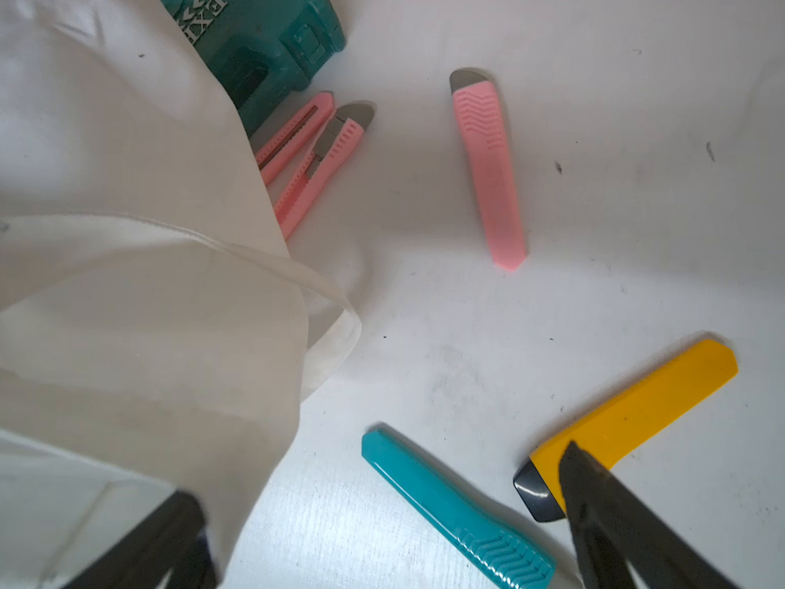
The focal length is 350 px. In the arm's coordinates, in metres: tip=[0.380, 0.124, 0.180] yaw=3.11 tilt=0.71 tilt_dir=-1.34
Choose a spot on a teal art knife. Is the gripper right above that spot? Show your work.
Teal art knife: at (455, 516)
Going straight down, the gripper lands at: (447, 405)
Gap right in the image ≈ 0.005 m
Gap up in the image ≈ -0.064 m
Image right, in the arm's axes = (cos(yaw), sin(yaw)) = (cos(3.11), sin(3.11)) = (-1.000, 0.032)
Image up, in the arm's axes = (-sin(yaw), cos(yaw)) = (-0.032, -1.000)
Move = gap right × image right + gap up × image up = 0.005 × (-1.000, 0.032) + (-0.064) × (-0.032, -1.000) = (-0.003, 0.064) m
Goal = tip + move = (0.380, 0.124) + (-0.003, 0.064) = (0.377, 0.188) m
Distance to move = √((-0.003)² + 0.064²) = 0.064 m
Lined up (within 0.02 m)? 0.064 ≥ 0.02, so no
